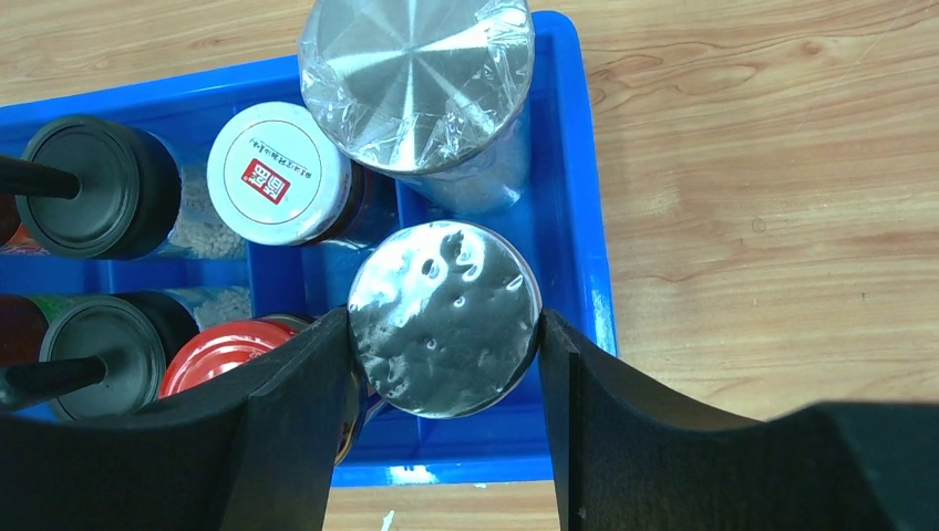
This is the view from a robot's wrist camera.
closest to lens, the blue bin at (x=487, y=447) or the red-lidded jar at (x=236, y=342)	the red-lidded jar
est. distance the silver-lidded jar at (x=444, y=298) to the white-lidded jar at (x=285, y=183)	4 inches
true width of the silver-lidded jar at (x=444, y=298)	2 inches
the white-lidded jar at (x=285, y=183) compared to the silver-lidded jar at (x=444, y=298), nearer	the silver-lidded jar
